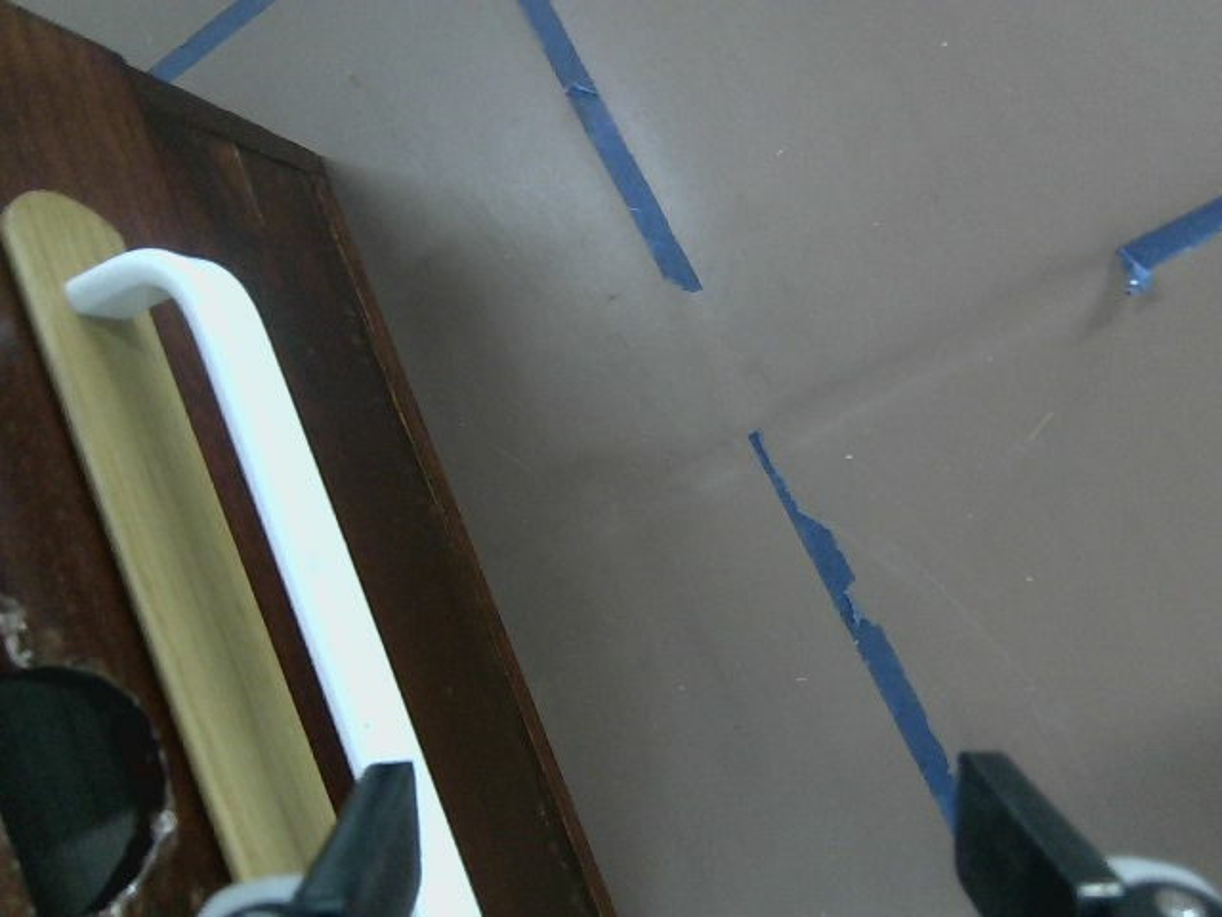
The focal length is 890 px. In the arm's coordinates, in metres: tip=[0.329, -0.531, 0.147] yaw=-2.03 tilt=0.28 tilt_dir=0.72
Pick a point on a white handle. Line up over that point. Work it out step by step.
White handle: at (134, 281)
Spot straight below the gripper: (761, 622)
Offset right in the picture: about -0.101 m
Offset up in the picture: about 0.093 m
Picture right, in the arm's axes = (cos(yaw), sin(yaw)) = (cos(-2.03), sin(-2.03)) = (-0.443, -0.896)
Picture up, in the arm's axes = (-sin(yaw), cos(yaw)) = (0.896, -0.443)
Move = offset right * picture right + offset up * picture up = -0.101 * (-0.443, -0.896) + 0.093 * (0.896, -0.443) = (0.128, 0.049) m
Target = tip + move = (0.329, -0.531) + (0.128, 0.049) = (0.457, -0.482) m
Length of the move = sqrt(0.128^2 + 0.049^2) = 0.137 m
Lined up already (within 0.02 m)? 0.137 >= 0.02, so no
